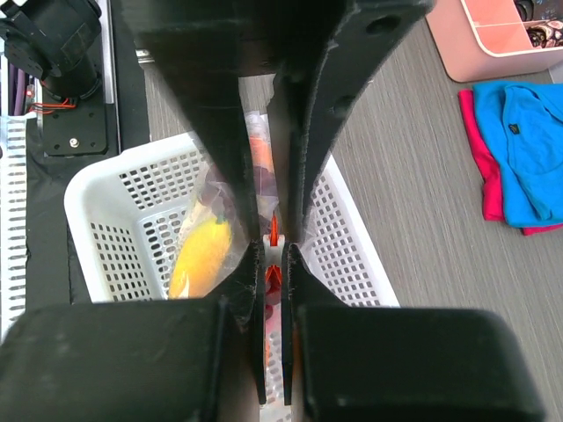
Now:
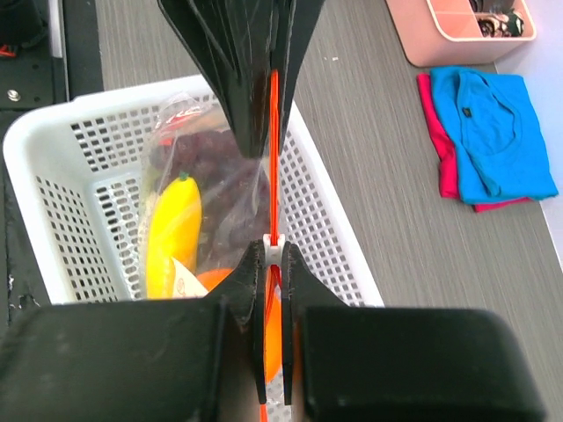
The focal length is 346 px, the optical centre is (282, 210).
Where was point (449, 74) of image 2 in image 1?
[494, 89]
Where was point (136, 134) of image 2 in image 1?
[177, 176]
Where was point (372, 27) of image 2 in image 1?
[410, 45]
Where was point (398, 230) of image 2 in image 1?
[437, 256]
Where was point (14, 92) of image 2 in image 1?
[74, 140]
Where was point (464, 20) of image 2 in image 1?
[510, 31]
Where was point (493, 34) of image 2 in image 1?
[544, 43]
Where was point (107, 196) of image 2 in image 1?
[153, 230]
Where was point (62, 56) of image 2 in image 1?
[114, 102]
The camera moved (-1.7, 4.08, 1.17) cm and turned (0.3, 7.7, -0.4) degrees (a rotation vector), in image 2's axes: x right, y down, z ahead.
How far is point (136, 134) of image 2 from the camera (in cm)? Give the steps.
Match in image 1: (177, 176)
Lens distortion: small
Without the rotation = (177, 176) rotated by (-0.3, -7.7, 0.4) degrees = (124, 175)
Parallax in y = 175 − 134 = 41 px
Pixels from centre = 175 − 210 = -35 px
Depth = (focal length × move down − pixels from centre × move ahead) ÷ parallax = (346 × 4.08 − (-35) × 1.17) ÷ 41 = (1411.68 − (-40.95)) ÷ 41 = 1452.63 ÷ 41 = 35.4 cm
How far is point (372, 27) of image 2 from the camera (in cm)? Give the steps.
Match in image 1: (410, 45)
Lens distortion: small
Without the rotation = (410, 45) rotated by (-0.3, -7.7, 0.4) degrees = (360, 54)
Parallax in y = 54 − 27 = 27 px
Pixels from centre = 54 − 210 = -156 px
Depth = (focal length × move down − pixels from centre × move ahead) ÷ parallax = (346 × 4.08 − (-156) × 1.17) ÷ 27 = (1411.68 − (-182.52)) ÷ 27 = 1594.2 ÷ 27 = 59.0 cm
